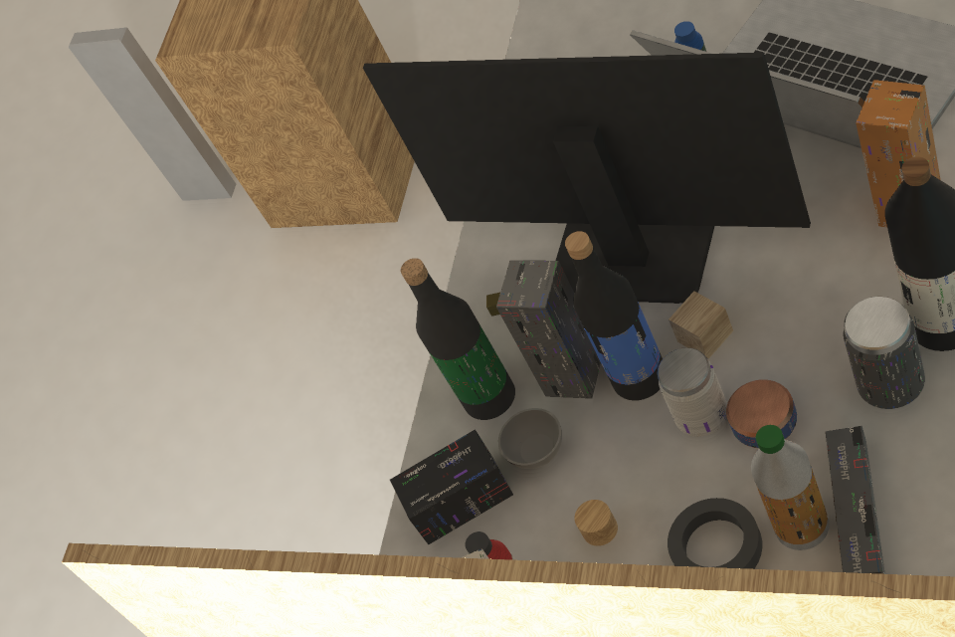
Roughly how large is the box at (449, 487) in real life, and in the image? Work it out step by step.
Actual span ≈ 13.1 cm
Edge pixels: (407, 513), (495, 461)
Apparent span = √((495 − 407)² + (513 − 461)²) = 102 px
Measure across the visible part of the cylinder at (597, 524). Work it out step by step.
Actual span ≈ 5.8 cm
Edge pixels: (584, 502), (608, 542)
Apparent span = √((608 − 584)² + (542 − 502)²) = 47 px
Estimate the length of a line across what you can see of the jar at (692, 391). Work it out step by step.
Actual span ≈ 6.9 cm
Edge pixels: (666, 402), (718, 381)
Apparent span = √((718 − 666)² + (402 − 381)²) = 56 px
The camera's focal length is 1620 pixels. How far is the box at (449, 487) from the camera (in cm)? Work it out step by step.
Distance from the camera = focal length × actual span ÷ apparent span = 1620 × 13.1 ÷ 102 = 208.1 cm
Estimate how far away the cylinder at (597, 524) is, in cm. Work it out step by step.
Distance from the camera = focal length × actual span ÷ apparent span = 1620 × 5.8 ÷ 47 = 199.9 cm
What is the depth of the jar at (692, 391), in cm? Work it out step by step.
Distance from the camera = focal length × actual span ÷ apparent span = 1620 × 6.9 ÷ 56 = 199.6 cm
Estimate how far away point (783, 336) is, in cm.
212.5
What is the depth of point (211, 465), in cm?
347.4
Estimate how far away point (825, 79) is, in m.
2.340
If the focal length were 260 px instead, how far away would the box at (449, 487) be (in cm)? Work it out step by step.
Distance from the camera = focal length × actual span ÷ apparent span = 260 × 13.1 ÷ 102 = 33.4 cm
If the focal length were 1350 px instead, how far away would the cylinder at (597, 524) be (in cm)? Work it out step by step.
Distance from the camera = focal length × actual span ÷ apparent span = 1350 × 5.8 ÷ 47 = 166.6 cm
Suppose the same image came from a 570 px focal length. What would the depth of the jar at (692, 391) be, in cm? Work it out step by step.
Distance from the camera = focal length × actual span ÷ apparent span = 570 × 6.9 ÷ 56 = 70.2 cm
